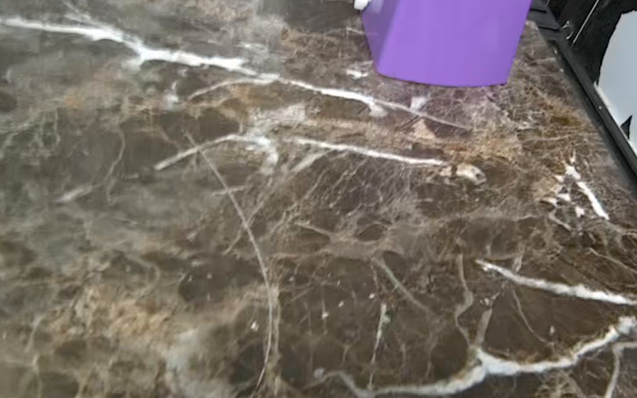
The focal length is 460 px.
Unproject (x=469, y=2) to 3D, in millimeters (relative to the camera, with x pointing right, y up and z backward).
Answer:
(89, 106, -261)

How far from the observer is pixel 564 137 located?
0.274m

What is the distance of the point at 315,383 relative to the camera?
0.551 feet

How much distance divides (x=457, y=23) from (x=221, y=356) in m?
0.212

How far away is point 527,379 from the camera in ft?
0.574

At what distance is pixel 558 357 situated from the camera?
0.597 ft

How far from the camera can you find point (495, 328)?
0.615 ft

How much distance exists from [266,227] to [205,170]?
4.1 centimetres

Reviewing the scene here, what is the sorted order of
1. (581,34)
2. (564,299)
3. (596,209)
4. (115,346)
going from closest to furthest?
(115,346), (564,299), (596,209), (581,34)

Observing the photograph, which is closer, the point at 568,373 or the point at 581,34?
the point at 568,373

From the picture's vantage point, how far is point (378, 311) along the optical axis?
18.7 cm

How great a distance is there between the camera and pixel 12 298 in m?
0.180

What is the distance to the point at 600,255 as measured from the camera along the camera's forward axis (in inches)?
8.61

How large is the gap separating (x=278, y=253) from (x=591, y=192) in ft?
0.588

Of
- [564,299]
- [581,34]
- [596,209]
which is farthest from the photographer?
[581,34]

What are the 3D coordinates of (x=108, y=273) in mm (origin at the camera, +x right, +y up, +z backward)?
(-79, -27, -189)

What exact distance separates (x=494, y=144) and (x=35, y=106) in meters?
0.237

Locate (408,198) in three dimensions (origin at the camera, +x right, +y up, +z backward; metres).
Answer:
(0.046, 0.000, -0.227)

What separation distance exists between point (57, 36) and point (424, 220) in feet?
0.716

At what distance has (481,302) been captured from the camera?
0.638 feet

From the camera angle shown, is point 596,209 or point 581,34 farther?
point 581,34

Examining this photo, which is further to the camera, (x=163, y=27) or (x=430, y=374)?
(x=163, y=27)

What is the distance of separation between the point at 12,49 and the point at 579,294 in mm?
305
